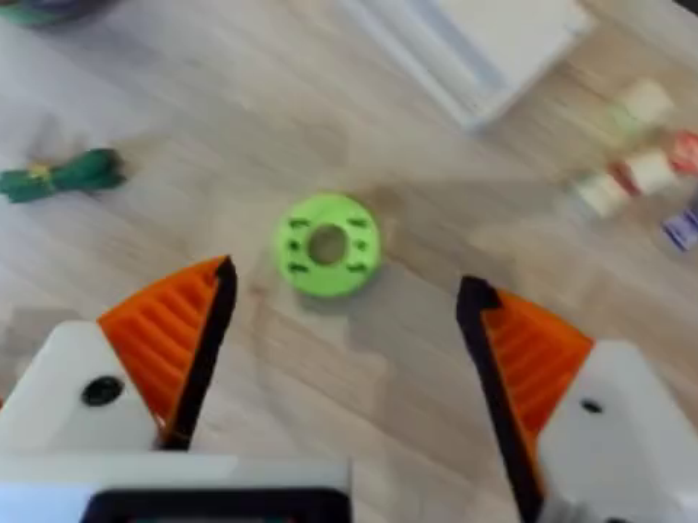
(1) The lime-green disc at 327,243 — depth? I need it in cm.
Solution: 46.3
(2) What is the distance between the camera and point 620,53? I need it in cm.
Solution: 45.5
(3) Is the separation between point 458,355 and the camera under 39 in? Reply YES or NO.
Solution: YES
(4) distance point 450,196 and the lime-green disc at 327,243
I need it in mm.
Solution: 114
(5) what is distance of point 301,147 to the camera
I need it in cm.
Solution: 46.1
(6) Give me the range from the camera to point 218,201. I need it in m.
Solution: 0.464
